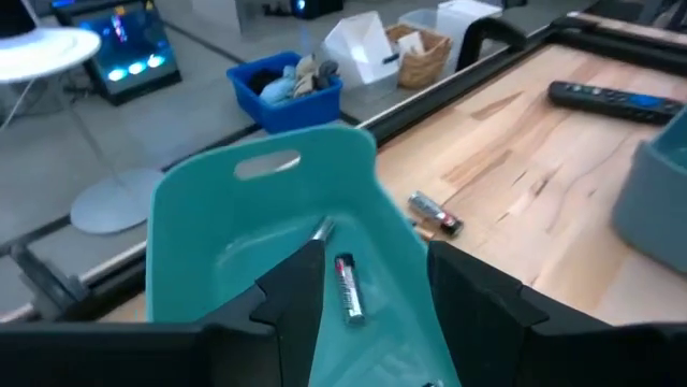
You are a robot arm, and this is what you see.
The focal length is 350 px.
370 millimeters — is point <543, 40> closer than that to the camera? Return a boolean.
False
depth from camera for point <150, 297>
(in millimetres) No need to be exact.
158
Which is at less depth: point <29, 230> or point <266, 241>?
point <266, 241>
What's the distance from my viewpoint to point <382, 133> in millimetres? No need to be exact.
367
Compute the depth of point <578, 34> in camera coordinates. (in millimetres) No need to be exact.
552
How far is point <202, 16> from me, looking through this camera in millimetres? No need to be exact.
3214
